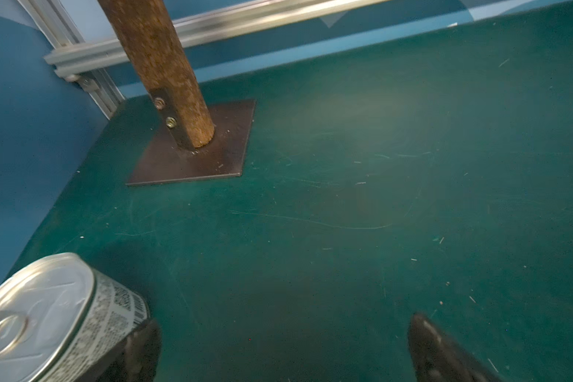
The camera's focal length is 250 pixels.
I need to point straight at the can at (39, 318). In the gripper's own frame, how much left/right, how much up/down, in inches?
left by 5.7, down by 1.8
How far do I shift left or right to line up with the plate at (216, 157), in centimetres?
left by 7.3
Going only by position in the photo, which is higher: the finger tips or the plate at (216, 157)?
the plate at (216, 157)
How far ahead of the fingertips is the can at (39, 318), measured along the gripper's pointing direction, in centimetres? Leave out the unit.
3.4
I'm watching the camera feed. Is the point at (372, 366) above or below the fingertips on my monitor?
below
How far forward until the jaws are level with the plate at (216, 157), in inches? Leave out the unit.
7.9
